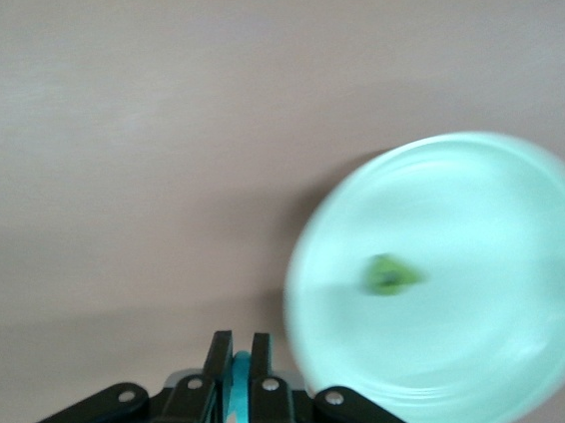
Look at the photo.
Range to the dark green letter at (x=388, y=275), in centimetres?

Depth: 25.0 centimetres.

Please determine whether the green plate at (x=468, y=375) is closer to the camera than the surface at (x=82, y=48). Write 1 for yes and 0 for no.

0

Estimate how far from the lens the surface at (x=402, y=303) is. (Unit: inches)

Estimated at 10.2 inches.

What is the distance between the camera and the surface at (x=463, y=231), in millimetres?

That's 254 millimetres.

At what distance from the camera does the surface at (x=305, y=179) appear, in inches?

Maybe 9.7 inches.

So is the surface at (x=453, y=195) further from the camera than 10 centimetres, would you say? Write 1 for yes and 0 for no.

1

